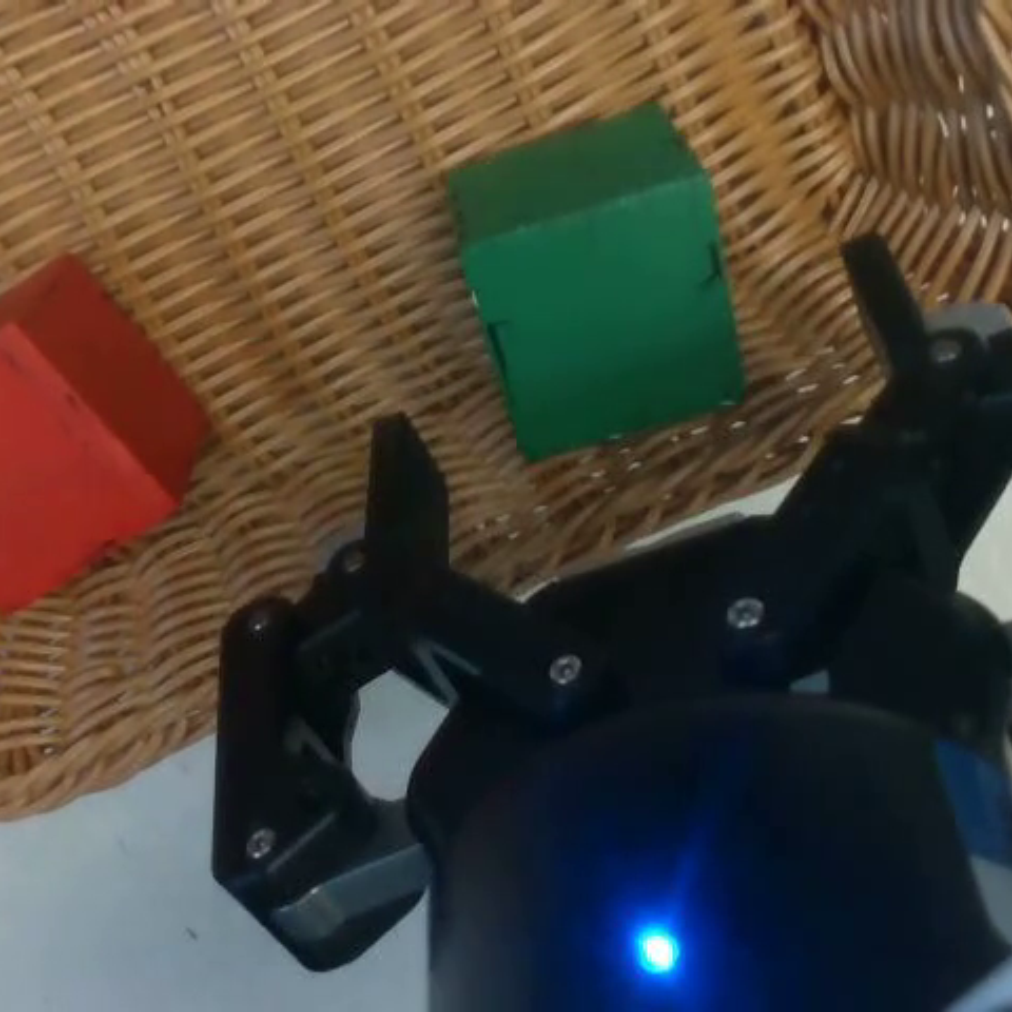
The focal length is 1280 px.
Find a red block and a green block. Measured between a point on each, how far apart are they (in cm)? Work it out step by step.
Red block: pixel (30, 433), depth ≈ 25.8 cm
Green block: pixel (601, 281), depth ≈ 25.2 cm
Offset in the image plane ≈ 11.7 cm
Depth offset = 25.8 - 25.2 = 0.6 cm
Straight-line distance = √(offset in the image plane² + depth offset²) = √(11.7² + 0.6²) = 11.7 cm
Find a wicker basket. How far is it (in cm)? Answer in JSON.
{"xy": [195, 129], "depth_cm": 28.6}
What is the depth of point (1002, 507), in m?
0.360
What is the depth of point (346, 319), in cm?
30.7
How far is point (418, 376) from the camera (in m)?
0.315
